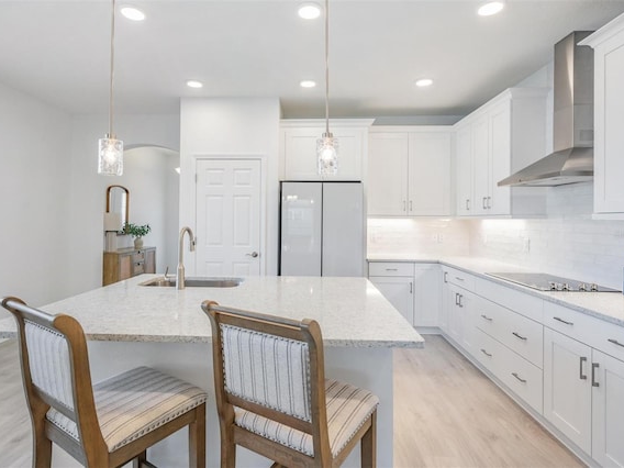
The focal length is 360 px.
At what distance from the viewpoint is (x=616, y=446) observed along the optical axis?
174 cm

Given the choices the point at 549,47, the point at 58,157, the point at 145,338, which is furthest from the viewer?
the point at 58,157

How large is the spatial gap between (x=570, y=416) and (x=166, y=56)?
150 inches

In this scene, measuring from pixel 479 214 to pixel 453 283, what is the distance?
30.1 inches

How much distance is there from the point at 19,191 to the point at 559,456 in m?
5.24

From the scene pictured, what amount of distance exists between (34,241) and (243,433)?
167 inches

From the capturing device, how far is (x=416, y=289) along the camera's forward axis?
13.6 feet

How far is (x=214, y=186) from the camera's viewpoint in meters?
3.99

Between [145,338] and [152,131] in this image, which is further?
[152,131]

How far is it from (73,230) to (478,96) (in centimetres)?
522

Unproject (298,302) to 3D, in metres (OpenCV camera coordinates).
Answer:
(-0.07, 0.35, 1.83)

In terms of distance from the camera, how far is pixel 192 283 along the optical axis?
2.58 m

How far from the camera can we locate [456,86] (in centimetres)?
367

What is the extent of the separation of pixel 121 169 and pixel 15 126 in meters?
2.78

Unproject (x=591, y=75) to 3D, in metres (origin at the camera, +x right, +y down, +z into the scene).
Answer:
(1.97, -1.12, 2.59)

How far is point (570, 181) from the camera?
111 inches

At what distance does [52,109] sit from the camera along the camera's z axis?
14.1 ft

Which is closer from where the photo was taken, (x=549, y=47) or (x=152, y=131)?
(x=549, y=47)

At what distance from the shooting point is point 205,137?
398 centimetres

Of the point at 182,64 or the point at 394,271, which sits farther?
the point at 394,271

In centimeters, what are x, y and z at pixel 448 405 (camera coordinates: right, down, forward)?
(98, 124, 261)

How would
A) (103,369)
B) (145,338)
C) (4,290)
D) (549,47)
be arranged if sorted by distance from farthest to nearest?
(4,290) → (549,47) → (103,369) → (145,338)

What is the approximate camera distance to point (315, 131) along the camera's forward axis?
415cm
